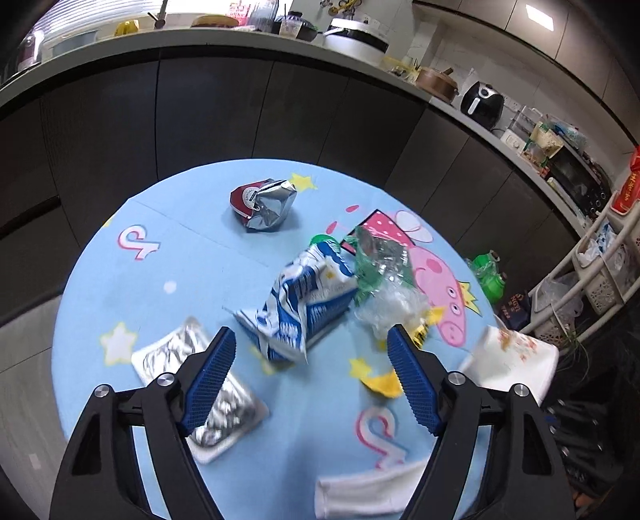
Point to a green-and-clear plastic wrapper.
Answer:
(380, 264)

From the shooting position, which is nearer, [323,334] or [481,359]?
[481,359]

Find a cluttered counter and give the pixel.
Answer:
(240, 40)

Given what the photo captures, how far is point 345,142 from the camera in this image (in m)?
1.025

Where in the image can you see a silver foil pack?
(233, 405)

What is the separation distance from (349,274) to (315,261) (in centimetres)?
3.2

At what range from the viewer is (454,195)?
122.2cm

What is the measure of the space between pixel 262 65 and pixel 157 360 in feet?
2.531

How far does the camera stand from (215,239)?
0.827 ft

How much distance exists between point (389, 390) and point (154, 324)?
212 millimetres

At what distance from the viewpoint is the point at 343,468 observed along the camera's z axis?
145mm

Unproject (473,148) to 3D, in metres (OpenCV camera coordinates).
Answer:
(0.873, -0.659, 1.017)

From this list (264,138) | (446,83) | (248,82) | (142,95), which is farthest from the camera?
(446,83)

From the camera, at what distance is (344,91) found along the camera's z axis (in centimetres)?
77.7

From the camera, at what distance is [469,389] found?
6.3 cm

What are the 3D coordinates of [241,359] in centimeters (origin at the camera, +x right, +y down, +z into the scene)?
(-5.9, 7.3, 18.4)

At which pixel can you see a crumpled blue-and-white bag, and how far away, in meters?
(304,304), 0.191 meters

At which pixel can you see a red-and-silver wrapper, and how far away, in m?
(264, 204), 0.264 m

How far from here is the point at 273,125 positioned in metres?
0.739

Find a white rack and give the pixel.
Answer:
[599,263]

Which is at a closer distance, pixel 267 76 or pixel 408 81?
pixel 267 76

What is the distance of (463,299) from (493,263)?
2.624 feet

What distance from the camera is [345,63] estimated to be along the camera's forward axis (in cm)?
65.8
